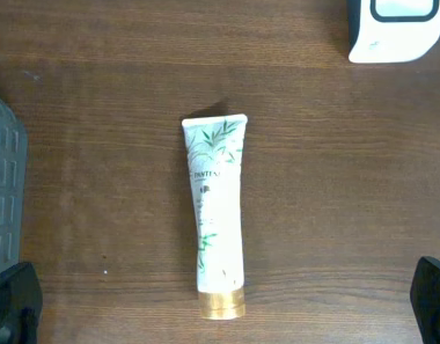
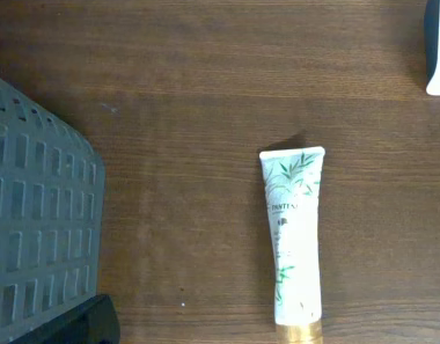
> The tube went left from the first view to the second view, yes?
no
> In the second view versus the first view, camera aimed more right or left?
left
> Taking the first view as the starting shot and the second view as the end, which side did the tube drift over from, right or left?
left
